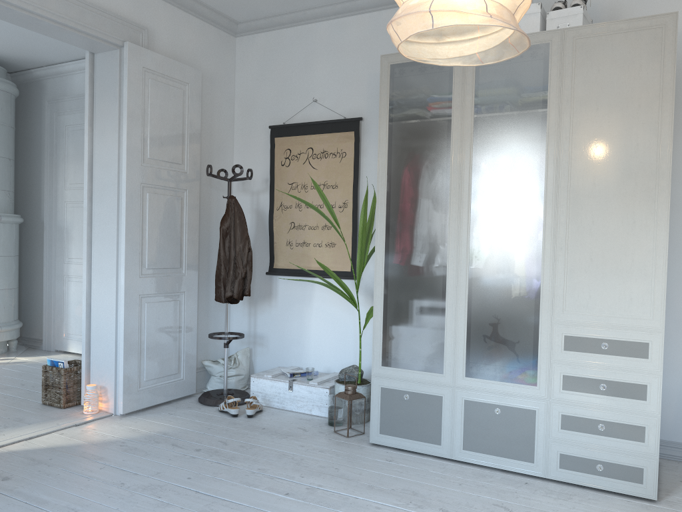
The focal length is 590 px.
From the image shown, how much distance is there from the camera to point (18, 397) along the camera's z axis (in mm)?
4151

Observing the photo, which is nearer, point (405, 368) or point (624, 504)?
point (624, 504)

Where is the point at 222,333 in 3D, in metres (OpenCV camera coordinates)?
(-0.86, 0.48, 4.31)

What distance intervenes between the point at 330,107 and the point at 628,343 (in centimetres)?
258

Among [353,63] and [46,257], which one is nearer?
[353,63]

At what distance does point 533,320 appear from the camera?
5296 mm

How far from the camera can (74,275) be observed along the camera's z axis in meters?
5.72

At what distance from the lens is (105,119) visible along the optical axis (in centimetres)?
377

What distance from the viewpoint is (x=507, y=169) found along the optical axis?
19.0ft

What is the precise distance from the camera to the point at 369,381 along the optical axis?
3.86 metres

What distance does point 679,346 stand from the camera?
3241 mm

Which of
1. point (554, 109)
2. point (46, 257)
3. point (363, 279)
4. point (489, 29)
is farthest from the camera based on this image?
point (46, 257)

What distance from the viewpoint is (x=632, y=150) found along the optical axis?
2677mm

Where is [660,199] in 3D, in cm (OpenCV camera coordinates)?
(142, -30, 262)

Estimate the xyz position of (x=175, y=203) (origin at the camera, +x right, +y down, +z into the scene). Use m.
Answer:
(-1.14, -0.44, 4.06)

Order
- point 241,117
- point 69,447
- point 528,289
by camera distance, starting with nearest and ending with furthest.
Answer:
1. point 69,447
2. point 241,117
3. point 528,289

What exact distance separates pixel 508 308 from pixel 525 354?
477 mm

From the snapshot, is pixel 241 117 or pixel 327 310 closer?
pixel 327 310

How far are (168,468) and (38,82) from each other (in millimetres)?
4780

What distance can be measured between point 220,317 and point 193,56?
1954 mm

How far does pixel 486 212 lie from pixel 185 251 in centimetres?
285

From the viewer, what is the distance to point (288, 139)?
4401 millimetres

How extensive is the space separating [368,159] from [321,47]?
3.04ft
